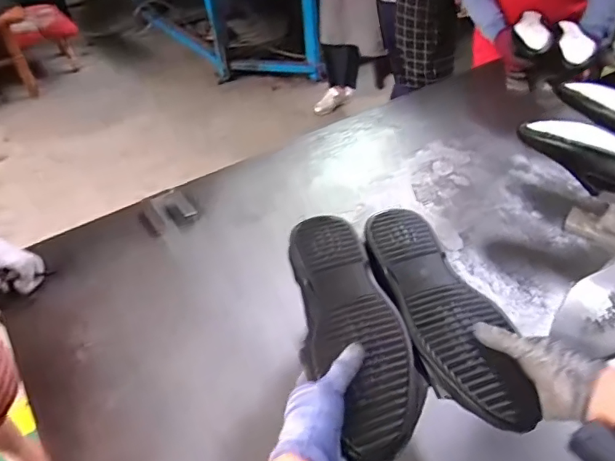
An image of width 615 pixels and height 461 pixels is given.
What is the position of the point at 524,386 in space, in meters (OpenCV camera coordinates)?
(0.224, 0.162, 0.460)

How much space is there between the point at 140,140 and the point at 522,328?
2205 millimetres

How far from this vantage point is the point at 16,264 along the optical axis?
825 millimetres

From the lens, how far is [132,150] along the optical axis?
2.441m

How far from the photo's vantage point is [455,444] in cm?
58.8

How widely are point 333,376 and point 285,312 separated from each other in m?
0.302

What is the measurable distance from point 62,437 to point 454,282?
0.546 m

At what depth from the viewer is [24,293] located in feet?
2.737

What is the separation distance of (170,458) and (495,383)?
434mm

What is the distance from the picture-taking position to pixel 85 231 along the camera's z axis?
0.945m

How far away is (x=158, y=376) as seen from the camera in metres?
0.726

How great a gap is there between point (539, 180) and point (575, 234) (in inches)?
6.68

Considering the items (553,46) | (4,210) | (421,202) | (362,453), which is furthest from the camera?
(4,210)

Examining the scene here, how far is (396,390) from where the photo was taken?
1.544ft

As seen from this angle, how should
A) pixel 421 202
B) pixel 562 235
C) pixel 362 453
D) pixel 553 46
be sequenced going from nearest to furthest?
pixel 362 453 < pixel 562 235 < pixel 421 202 < pixel 553 46

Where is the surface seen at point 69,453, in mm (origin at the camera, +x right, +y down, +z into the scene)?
(-301, 286, 639)

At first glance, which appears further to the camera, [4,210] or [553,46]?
[4,210]

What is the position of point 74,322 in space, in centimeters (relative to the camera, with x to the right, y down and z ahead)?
(-36.4, 14.5, 79.0)

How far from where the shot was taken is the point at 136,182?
2.267 metres

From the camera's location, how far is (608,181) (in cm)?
75.2

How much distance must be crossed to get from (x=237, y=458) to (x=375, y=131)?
2.599ft

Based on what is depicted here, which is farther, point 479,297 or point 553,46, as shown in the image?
point 553,46

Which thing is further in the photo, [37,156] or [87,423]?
[37,156]
